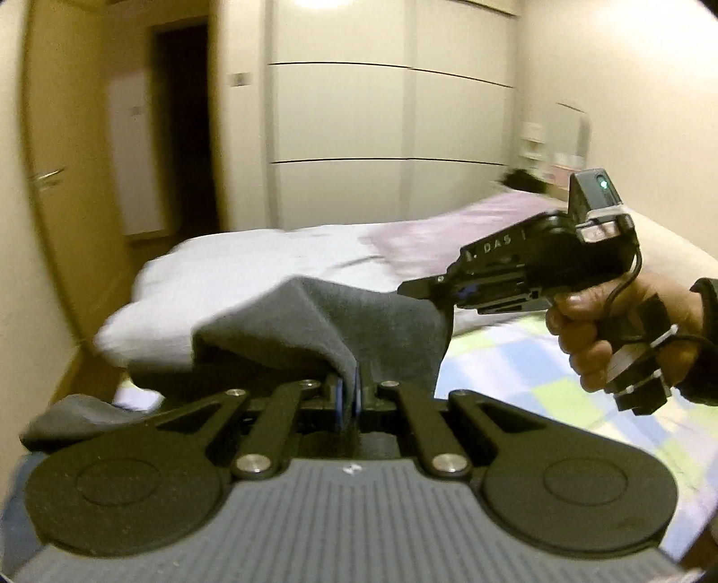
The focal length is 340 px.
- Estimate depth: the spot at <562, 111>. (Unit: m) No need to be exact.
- 1.6 m
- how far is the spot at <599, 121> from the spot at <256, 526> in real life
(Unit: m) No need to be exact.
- 2.3 m
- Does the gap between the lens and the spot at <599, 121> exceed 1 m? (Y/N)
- Y
